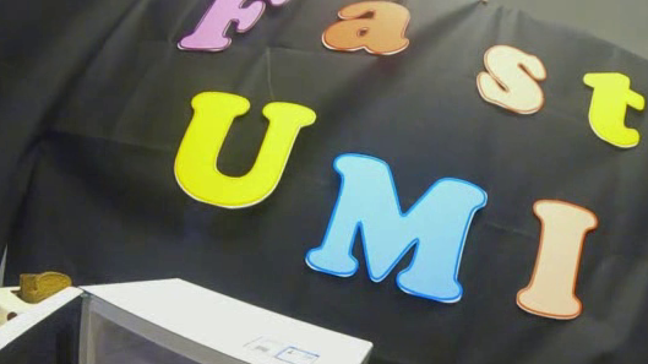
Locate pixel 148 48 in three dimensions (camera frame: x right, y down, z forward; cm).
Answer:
(-53.8, -49.3, 106.4)

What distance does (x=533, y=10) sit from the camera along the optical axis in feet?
3.311

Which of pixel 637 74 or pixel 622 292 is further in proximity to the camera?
pixel 637 74

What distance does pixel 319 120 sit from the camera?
954 mm

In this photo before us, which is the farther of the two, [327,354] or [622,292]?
[622,292]

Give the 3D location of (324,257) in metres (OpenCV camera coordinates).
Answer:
(-0.001, 0.186, 0.839)

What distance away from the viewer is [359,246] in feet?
2.736

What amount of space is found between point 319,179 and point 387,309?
0.365 meters

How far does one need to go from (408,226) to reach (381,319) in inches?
9.27

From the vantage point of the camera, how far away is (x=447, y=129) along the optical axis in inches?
34.73

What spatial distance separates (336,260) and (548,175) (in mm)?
530

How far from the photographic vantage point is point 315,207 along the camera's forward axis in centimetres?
88.3

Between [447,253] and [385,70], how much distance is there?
0.540m

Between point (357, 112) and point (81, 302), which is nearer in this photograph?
point (81, 302)

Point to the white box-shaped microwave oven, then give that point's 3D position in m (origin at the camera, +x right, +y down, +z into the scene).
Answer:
[233,363], at (-0.104, 0.211, 0.369)

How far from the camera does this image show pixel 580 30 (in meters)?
0.912

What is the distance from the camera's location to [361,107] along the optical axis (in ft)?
3.094

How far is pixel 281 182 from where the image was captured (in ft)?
3.023
